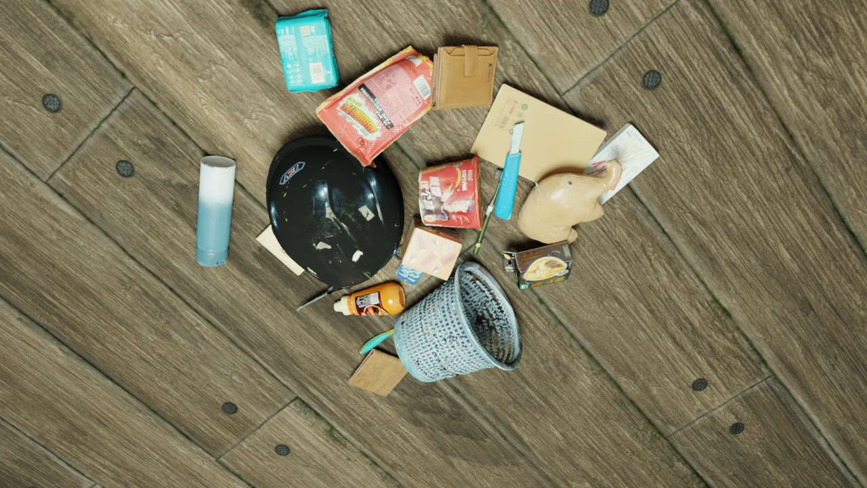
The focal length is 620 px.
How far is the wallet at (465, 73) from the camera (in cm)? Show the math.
Endpoints: (434, 77), (494, 77)
Actual span ≈ 10.4 cm
Apparent span = 494 − 434 = 60 px
Distance = focal length × actual span / apparent span = 620 × 10.4 / 60 = 107.5 cm
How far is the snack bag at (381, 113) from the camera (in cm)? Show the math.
Endpoints: (337, 140), (428, 57)
Actual span ≈ 21.0 cm
Apparent span = √((428 − 337)² + (140 − 57)²) = 123 px
Distance = focal length × actual span / apparent span = 620 × 21.0 / 123 = 105.9 cm
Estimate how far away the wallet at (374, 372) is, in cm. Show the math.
Endpoints: (392, 355), (367, 390)
Actual span ≈ 9.7 cm
Apparent span = √((392 − 367)² + (390 − 355)²) = 43 px
Distance = focal length × actual span / apparent span = 620 × 9.7 / 43 = 139.9 cm
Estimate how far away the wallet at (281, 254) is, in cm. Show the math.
Endpoints: (261, 231), (303, 272)
Actual span ≈ 11.7 cm
Apparent span = √((303 − 261)² + (272 − 231)²) = 59 px
Distance = focal length × actual span / apparent span = 620 × 11.7 / 59 = 122.9 cm
